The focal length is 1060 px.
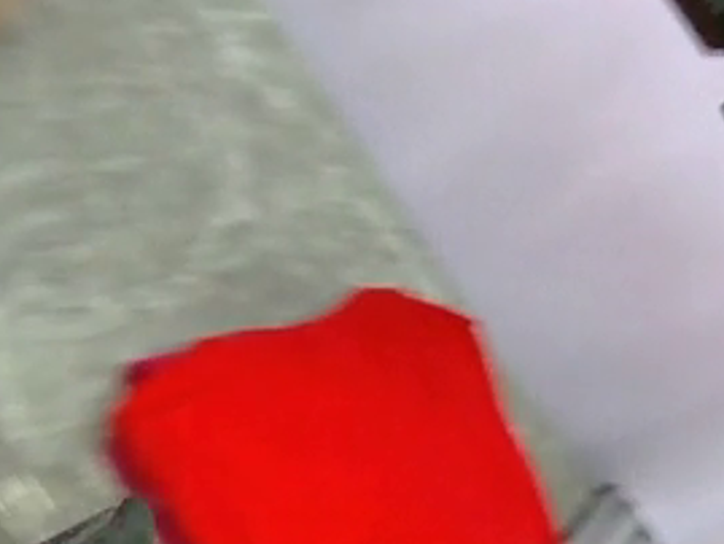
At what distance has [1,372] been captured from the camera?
53.9cm

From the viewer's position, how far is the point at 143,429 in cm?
52.8

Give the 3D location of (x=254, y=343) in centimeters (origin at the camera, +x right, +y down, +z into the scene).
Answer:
(-6.0, 4.2, 61.0)

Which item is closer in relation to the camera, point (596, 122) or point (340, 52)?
point (596, 122)

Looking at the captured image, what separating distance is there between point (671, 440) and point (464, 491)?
0.276 metres

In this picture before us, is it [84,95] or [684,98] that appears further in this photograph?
[684,98]

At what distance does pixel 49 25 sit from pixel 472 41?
326 mm

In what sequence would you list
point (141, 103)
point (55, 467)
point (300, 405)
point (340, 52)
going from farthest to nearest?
point (340, 52) → point (141, 103) → point (300, 405) → point (55, 467)

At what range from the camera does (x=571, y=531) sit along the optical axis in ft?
2.678

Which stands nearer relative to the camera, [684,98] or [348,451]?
[348,451]

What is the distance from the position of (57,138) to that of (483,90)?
0.357m

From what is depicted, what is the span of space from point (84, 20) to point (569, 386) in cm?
46.6

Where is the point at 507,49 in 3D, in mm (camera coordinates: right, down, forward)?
(117, -175, 859)

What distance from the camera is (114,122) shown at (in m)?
0.705

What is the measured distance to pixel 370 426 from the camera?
636mm

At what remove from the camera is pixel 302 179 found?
0.823 metres

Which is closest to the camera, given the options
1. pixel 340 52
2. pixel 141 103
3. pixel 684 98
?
pixel 141 103

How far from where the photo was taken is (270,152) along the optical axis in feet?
2.671

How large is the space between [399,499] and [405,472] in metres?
0.023

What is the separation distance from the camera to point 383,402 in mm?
656

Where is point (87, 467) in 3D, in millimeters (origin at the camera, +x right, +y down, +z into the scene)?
(-137, 99, 540)

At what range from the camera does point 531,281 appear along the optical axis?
886 millimetres

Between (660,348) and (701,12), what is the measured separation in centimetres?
54.2
